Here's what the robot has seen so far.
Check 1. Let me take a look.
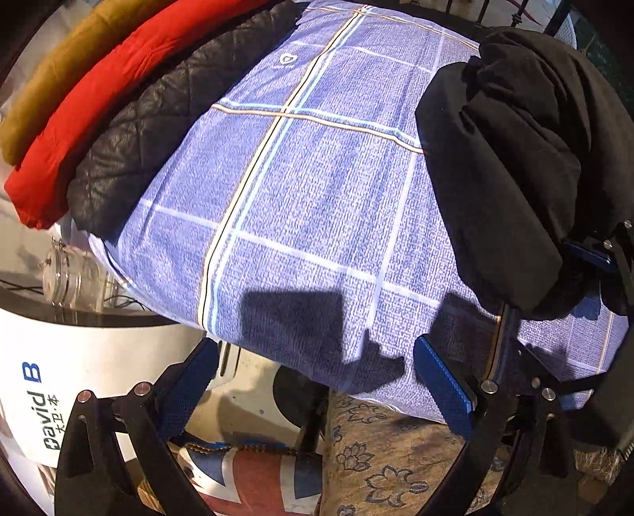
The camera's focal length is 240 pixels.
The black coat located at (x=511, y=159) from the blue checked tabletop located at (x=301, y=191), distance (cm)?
16.8 centimeters
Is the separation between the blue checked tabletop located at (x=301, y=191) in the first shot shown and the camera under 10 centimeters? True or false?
false
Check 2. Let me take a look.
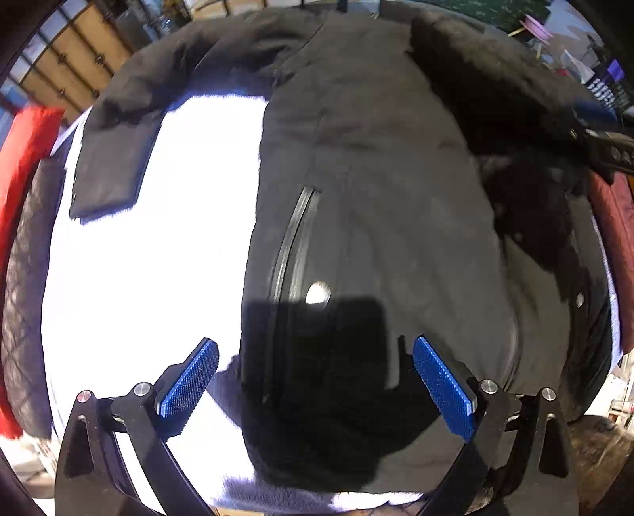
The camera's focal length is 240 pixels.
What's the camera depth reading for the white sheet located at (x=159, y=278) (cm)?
20.4 centimeters
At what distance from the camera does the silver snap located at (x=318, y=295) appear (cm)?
15.4 centimeters
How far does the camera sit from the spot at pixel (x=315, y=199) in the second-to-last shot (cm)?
19.4 centimeters
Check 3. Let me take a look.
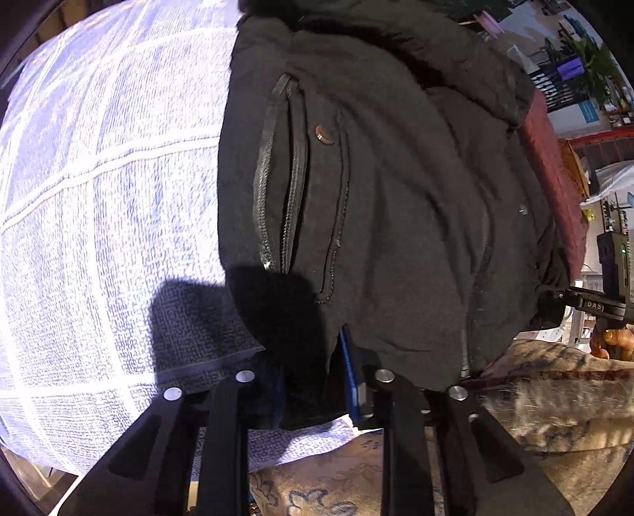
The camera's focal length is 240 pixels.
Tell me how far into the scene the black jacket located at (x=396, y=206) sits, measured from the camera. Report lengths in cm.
14.8 centimeters
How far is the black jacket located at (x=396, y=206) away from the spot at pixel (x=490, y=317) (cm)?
14.2 centimeters
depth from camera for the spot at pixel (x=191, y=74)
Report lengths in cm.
14.7 centimeters
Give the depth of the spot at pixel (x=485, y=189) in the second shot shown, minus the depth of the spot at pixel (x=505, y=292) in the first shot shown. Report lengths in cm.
3.0 centimeters
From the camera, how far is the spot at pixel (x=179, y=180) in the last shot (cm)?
14.4 centimeters
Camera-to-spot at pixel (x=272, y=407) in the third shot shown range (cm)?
6.9 centimeters
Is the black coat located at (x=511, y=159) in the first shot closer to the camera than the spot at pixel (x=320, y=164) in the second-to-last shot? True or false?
true
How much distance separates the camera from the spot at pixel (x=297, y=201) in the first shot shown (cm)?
19.5 centimeters
